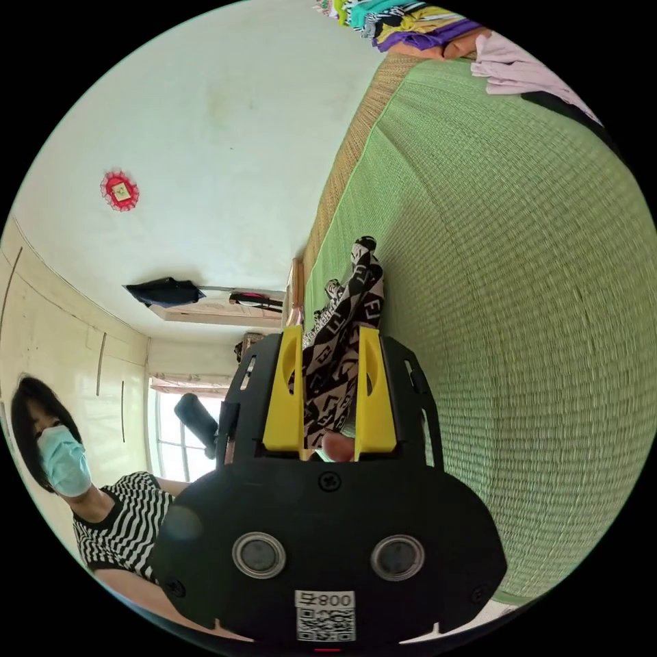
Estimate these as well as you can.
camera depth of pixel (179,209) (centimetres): 69.2
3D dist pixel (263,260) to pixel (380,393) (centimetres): 137.8
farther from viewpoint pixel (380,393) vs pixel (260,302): pixel (260,302)
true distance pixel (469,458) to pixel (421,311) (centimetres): 16.1
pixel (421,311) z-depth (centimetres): 20.6
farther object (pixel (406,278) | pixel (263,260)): pixel (263,260)
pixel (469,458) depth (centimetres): 11.9
